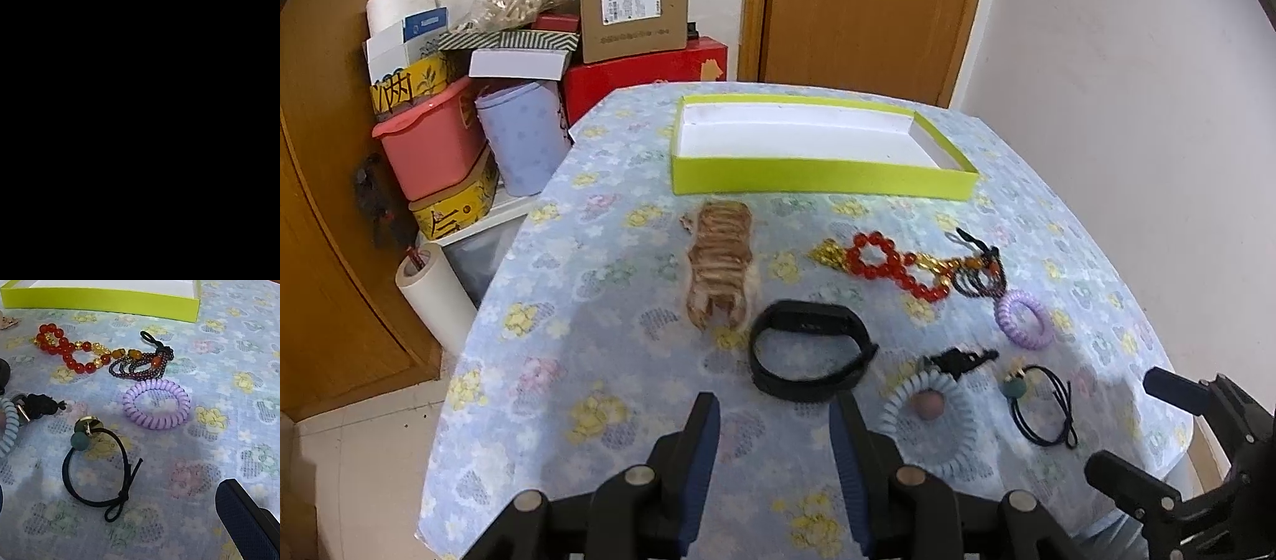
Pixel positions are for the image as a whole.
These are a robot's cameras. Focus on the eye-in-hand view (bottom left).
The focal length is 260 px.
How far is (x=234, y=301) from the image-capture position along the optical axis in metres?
0.35

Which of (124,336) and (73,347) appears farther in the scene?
(124,336)

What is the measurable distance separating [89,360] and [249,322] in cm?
23.0

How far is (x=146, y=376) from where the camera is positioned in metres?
0.22

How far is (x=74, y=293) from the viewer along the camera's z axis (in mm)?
282

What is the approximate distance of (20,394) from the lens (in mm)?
194

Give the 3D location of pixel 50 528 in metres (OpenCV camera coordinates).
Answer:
(-0.052, 0.067, 0.140)

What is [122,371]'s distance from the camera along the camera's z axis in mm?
225

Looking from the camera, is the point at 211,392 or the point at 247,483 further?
the point at 211,392

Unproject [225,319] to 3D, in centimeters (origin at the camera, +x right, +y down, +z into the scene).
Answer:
(11.8, -13.1, 31.2)

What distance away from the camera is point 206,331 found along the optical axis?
0.946 feet

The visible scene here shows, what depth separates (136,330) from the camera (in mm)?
277

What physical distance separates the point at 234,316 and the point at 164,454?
24.7 cm

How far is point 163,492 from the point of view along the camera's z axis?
16.2cm

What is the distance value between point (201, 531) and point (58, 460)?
10.7 cm

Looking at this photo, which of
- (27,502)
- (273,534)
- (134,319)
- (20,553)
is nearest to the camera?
(273,534)

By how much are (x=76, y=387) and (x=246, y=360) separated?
18.0 cm

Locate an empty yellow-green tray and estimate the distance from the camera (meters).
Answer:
(100,298), 0.286 meters
